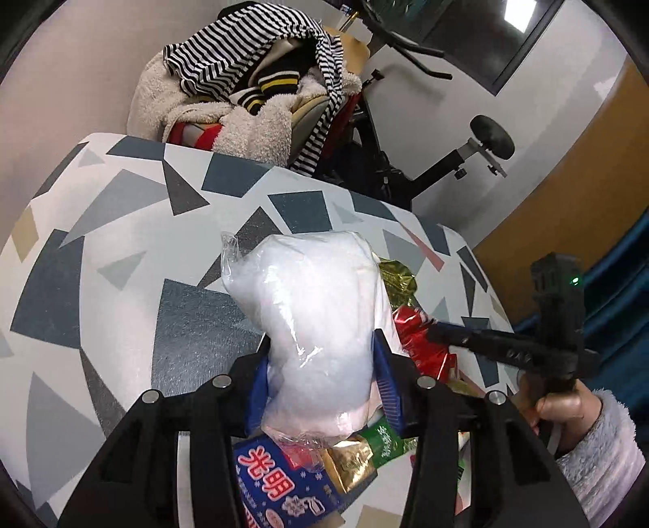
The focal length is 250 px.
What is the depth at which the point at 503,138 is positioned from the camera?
0.643 metres

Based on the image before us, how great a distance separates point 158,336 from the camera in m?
0.185

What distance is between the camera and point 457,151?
775mm

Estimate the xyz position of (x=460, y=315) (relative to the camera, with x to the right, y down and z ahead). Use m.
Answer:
(0.253, 0.084, 0.403)

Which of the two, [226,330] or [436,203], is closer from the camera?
[226,330]

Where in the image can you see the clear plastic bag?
[320, 325]

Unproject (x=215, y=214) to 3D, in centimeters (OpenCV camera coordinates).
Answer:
(-14.0, -7.2, 29.7)

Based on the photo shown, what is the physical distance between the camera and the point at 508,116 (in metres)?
0.741

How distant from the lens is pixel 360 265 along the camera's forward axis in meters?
0.131

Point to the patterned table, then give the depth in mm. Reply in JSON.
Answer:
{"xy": [121, 243], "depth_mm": 210}

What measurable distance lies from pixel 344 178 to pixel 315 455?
3.607ft

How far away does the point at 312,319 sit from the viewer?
0.339 feet

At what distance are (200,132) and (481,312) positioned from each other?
774 millimetres

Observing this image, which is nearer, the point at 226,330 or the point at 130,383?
the point at 130,383

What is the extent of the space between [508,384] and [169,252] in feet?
1.966

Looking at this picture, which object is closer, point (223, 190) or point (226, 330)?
point (226, 330)

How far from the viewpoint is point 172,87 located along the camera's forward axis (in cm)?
45.4

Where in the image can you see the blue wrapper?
(280, 483)

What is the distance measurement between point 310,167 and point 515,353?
64.1 centimetres

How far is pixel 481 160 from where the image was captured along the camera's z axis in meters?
0.932
